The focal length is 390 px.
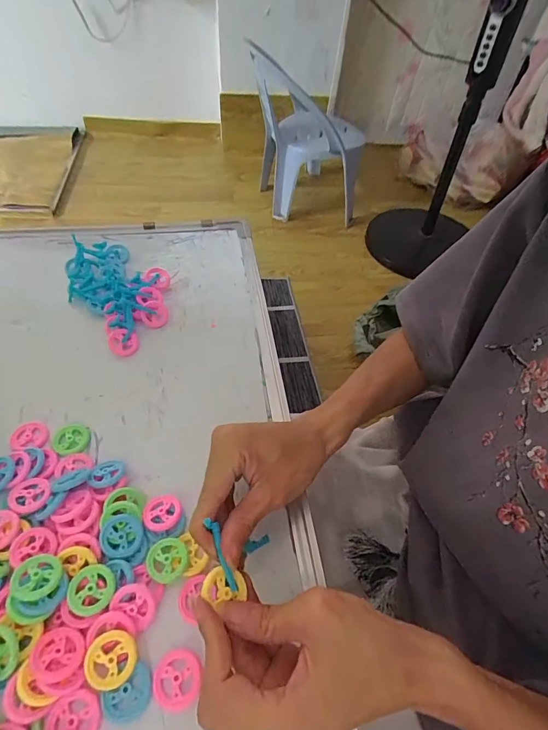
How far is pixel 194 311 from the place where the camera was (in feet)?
1.500

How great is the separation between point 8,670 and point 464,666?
26.5 centimetres

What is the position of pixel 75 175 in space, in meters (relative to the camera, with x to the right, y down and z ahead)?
(-0.762, -0.729, 1.487)

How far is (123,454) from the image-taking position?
1.114 ft

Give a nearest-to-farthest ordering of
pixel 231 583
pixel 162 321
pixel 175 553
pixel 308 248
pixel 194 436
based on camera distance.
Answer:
pixel 231 583 < pixel 175 553 < pixel 194 436 < pixel 162 321 < pixel 308 248

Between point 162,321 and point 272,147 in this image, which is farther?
point 272,147

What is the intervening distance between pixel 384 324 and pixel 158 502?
0.732m

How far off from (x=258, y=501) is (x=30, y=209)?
151.8 centimetres

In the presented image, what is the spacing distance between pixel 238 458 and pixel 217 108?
1.884 meters

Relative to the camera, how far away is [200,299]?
47.1cm

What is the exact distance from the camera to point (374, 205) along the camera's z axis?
1.561 m

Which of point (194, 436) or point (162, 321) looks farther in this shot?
point (162, 321)

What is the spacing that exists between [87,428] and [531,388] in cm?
36.3

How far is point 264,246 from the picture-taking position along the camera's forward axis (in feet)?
4.441

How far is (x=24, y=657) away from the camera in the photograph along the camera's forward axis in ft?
0.786

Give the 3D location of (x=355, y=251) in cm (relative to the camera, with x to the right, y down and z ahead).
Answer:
(29.4, -41.0, 139.5)

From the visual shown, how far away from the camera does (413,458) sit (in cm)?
38.3

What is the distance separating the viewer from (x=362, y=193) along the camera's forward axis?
1496 millimetres

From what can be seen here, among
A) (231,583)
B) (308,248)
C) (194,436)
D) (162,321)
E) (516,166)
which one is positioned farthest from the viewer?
(516,166)

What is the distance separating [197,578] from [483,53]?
128.6 centimetres

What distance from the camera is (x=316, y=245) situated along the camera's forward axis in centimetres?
139.0

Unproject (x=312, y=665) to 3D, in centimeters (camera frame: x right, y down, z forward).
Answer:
(1.9, 14.8, 19.1)

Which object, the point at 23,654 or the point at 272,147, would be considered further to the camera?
the point at 272,147
